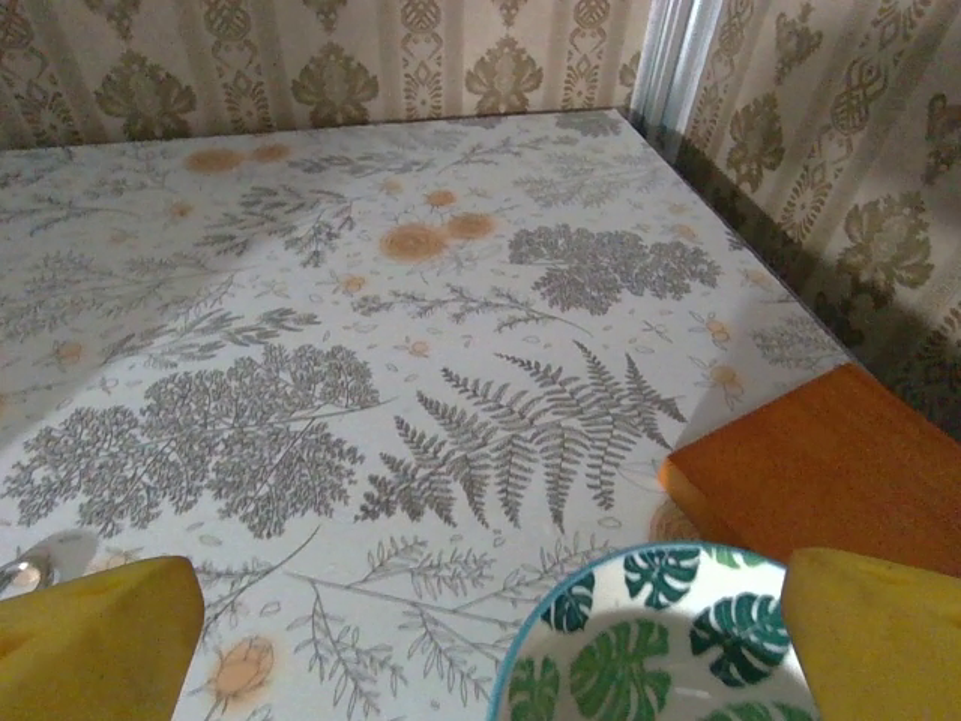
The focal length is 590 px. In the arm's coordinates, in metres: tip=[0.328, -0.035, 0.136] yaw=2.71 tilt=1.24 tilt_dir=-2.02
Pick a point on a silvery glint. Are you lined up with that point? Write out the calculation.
Silvery glint: at (26, 571)
Spot straight below the gripper: (481, 711)
Error right in the picture ≈ -0.166 m
Error up in the picture ≈ 0.060 m
Picture right, in the arm's axes = (cos(yaw), sin(yaw)) = (cos(2.71), sin(2.71)) = (-0.908, 0.418)
Picture up, in the arm's axes = (-sin(yaw), cos(yaw)) = (-0.418, -0.908)
Move = error right × picture right + error up × picture up = -0.166 × (-0.908, 0.418) + 0.060 × (-0.418, -0.908) = (0.126, -0.124) m
Target = tip + move = (0.328, -0.035) + (0.126, -0.124) = (0.454, -0.159) m
Length of the move = √(0.126² + (-0.124)²) = 0.177 m
Lined up (within 0.02 m)? 0.177 ≥ 0.02, so no
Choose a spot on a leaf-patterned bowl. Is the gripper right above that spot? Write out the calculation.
Leaf-patterned bowl: at (601, 607)
Spot straight below the gripper: (481, 711)
Error right in the picture ≈ 0.035 m
Error up in the picture ≈ 0.031 m
Picture right, in the arm's axes = (cos(yaw), sin(yaw)) = (cos(2.71), sin(2.71)) = (-0.908, 0.418)
Picture up, in the arm's axes = (-sin(yaw), cos(yaw)) = (-0.418, -0.908)
Move = error right × picture right + error up × picture up = 0.035 × (-0.908, 0.418) + 0.031 × (-0.418, -0.908) = (-0.045, -0.014) m
Target = tip + move = (0.328, -0.035) + (-0.045, -0.014) = (0.283, -0.049) m
Length of the move = √((-0.045)² + (-0.014)²) = 0.047 m
Lined up (within 0.02 m)? 0.047 ≥ 0.02, so no
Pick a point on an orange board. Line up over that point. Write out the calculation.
Orange board: at (817, 466)
Spot straight below the gripper: (481, 711)
Error right in the picture ≈ 0.140 m
Error up in the picture ≈ 0.098 m
Picture right, in the arm's axes = (cos(yaw), sin(yaw)) = (cos(2.71), sin(2.71)) = (-0.908, 0.418)
Picture up, in the arm's axes = (-sin(yaw), cos(yaw)) = (-0.418, -0.908)
Move = error right × picture right + error up × picture up = 0.140 × (-0.908, 0.418) + 0.098 × (-0.418, -0.908) = (-0.168, -0.030) m
Target = tip + move = (0.328, -0.035) + (-0.168, -0.030) = (0.160, -0.065) m
Length of the move = √((-0.168)² + (-0.030)²) = 0.171 m
Lined up before moving (within 0.02 m)? 0.171 ≥ 0.02, so no
